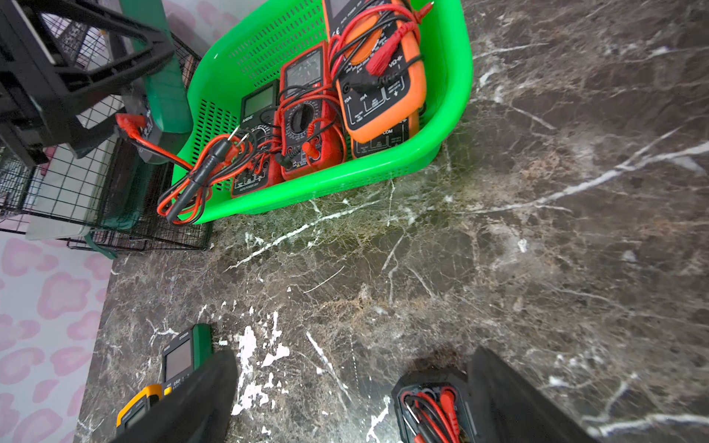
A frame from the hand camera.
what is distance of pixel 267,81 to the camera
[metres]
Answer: 0.409 metres
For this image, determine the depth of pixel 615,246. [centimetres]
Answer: 19.8 centimetres
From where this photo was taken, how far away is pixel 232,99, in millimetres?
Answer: 413 millimetres
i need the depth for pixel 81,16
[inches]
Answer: 5.6 inches
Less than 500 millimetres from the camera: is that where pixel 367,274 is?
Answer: yes
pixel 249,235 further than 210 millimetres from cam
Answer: yes
